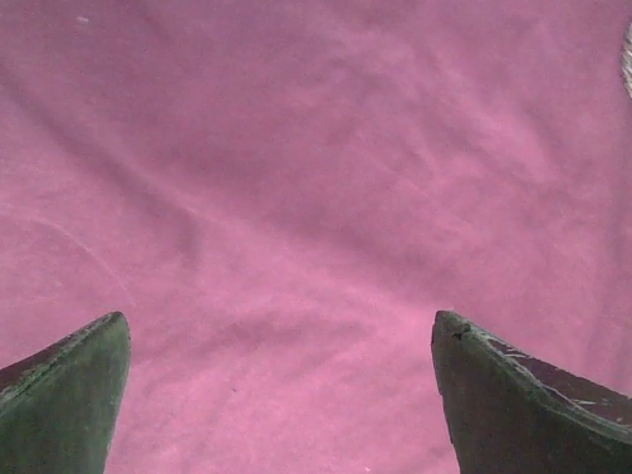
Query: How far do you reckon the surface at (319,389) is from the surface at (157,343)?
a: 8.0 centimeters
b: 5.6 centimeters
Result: a
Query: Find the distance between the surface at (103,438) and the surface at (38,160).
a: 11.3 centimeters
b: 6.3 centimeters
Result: a
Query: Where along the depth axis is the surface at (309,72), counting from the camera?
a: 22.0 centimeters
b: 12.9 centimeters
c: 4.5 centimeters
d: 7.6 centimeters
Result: a
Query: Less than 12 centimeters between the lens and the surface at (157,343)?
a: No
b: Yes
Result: a
